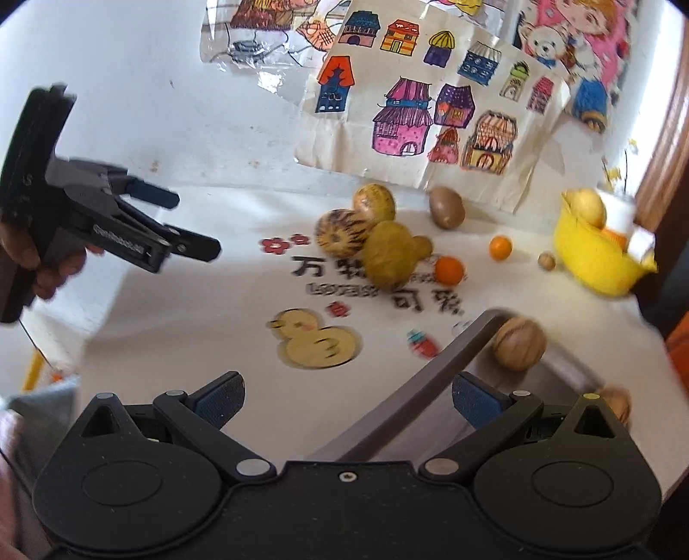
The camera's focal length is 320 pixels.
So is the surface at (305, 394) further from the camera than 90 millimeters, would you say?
yes
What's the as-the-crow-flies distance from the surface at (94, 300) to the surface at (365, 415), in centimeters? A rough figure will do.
26 centimeters
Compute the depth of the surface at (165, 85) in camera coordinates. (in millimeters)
296 millimeters
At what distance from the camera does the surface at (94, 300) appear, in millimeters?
231 millimeters
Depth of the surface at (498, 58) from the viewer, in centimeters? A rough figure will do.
31 centimeters
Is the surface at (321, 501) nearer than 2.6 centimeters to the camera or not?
no
